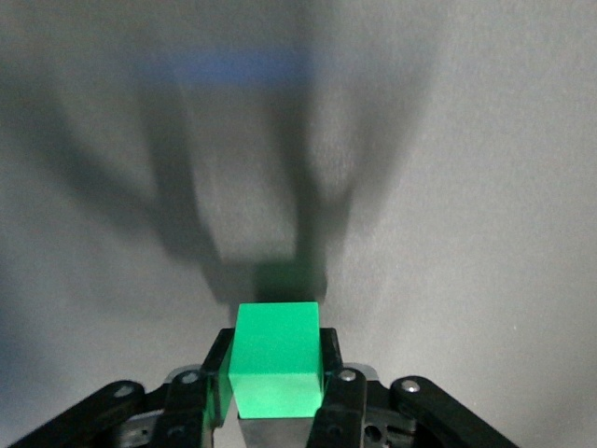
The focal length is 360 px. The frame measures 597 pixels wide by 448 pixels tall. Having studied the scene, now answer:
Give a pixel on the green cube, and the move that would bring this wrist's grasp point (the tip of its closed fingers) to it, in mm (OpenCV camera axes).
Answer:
(274, 359), offset (1, -14, -32)

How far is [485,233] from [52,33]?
0.16 meters

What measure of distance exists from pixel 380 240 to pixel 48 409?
23.4 centimetres

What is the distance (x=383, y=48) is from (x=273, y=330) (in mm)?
106

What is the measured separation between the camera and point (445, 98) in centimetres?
11.2

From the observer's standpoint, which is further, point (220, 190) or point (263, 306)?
point (263, 306)

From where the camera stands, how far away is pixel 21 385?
21.0 cm

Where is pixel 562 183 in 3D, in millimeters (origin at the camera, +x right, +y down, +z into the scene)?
(95, -16, 130)

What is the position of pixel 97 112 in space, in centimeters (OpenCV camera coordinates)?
(-6.5, -3.7, 11.5)

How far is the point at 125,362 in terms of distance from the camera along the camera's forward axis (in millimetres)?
197

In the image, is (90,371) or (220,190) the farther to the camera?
(90,371)

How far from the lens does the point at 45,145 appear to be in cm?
12.2

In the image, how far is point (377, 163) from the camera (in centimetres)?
12.6

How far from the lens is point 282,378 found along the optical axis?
129 millimetres

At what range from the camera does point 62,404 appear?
0.730 feet

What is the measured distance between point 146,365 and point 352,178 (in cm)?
15.5

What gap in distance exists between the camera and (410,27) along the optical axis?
0.10m
